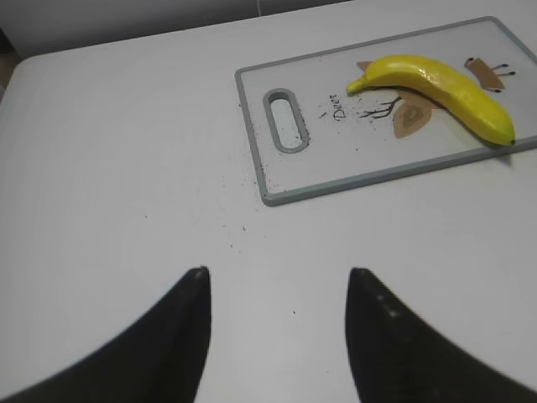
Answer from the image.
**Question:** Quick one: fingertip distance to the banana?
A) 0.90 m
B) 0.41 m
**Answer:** B

